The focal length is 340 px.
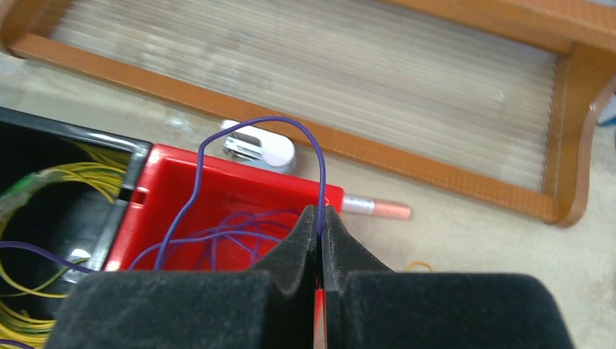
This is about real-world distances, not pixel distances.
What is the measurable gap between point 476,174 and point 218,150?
0.22m

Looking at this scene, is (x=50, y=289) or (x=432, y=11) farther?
(x=432, y=11)

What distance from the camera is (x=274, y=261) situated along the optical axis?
0.283ft

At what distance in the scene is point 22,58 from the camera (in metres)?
0.31

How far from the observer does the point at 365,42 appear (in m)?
0.33

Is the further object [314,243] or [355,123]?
[355,123]

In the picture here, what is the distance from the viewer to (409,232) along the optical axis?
0.916 ft

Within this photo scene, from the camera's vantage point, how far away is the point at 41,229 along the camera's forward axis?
26.8cm

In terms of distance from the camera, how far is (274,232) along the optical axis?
0.879 ft

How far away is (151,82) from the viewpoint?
28.9 cm

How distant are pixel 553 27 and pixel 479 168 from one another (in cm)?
15.5

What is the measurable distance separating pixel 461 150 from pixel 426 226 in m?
0.08

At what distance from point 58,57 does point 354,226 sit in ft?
0.94

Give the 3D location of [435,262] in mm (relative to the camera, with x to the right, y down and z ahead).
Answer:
(103, 72, 272)

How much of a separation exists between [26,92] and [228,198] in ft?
0.71

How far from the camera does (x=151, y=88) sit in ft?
0.94

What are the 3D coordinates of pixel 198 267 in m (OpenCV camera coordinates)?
(-0.082, 0.070, 0.260)

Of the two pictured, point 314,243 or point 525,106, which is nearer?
point 314,243

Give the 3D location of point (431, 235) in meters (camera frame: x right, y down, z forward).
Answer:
(0.102, 0.050, 0.279)

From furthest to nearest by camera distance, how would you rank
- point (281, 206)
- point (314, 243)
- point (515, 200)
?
point (515, 200) → point (281, 206) → point (314, 243)

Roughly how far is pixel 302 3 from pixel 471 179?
23.5cm

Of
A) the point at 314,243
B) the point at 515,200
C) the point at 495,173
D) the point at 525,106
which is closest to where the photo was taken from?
the point at 314,243

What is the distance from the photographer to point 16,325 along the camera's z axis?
231 millimetres
